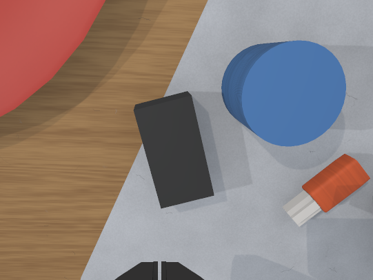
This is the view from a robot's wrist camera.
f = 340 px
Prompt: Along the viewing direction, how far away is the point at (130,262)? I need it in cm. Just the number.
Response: 19

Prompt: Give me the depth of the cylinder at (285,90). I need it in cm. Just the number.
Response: 13

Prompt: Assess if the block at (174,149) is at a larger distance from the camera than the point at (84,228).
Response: Nope

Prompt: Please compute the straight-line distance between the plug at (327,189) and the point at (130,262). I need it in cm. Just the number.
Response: 11

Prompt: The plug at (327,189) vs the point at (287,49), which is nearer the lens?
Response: point at (287,49)

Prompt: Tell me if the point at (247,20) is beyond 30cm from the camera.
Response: Nope

